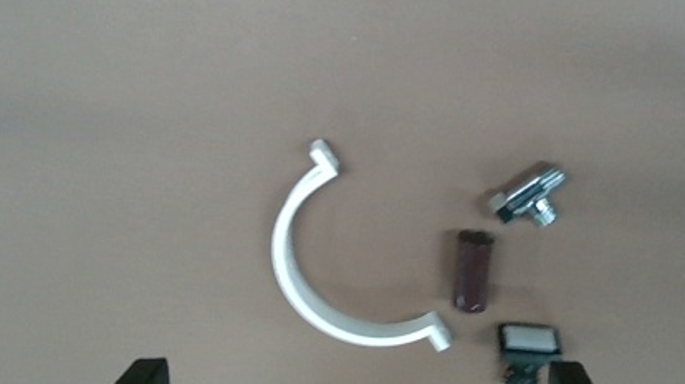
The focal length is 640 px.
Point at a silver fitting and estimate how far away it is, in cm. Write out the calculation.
Position in the image: (523, 197)
Edges: (505, 222), (565, 176)
Span in pixels = sqrt((565 - 505)**2 + (222 - 176)**2) = 76 px
Physical span ~ 5.8 cm
Depth = focal length * physical span / span in pixels = 640 * 5.8 / 76 = 48.8 cm
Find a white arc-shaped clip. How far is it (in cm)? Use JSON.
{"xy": [366, 333], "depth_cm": 53.5}
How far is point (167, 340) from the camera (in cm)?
56.5
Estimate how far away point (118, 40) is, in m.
0.49
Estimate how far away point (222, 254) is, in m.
0.54
